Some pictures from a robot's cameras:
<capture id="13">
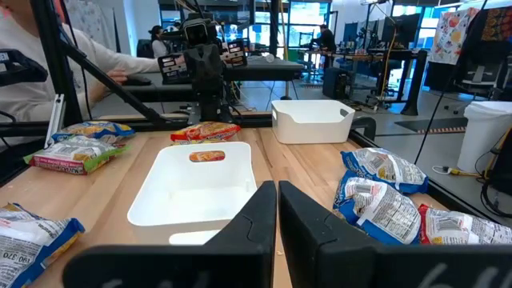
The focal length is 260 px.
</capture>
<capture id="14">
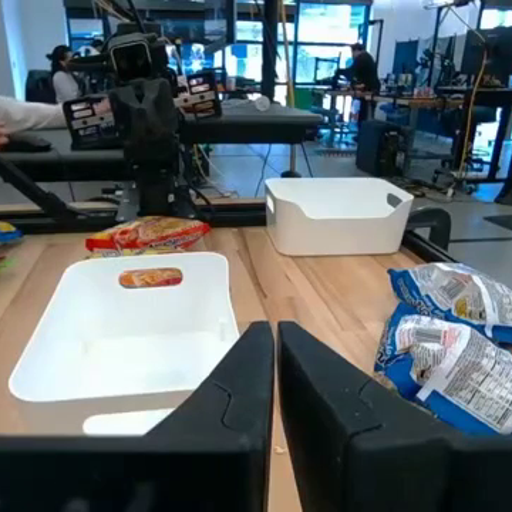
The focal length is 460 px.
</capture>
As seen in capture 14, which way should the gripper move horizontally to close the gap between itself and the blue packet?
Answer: right
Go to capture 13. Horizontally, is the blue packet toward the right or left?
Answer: right
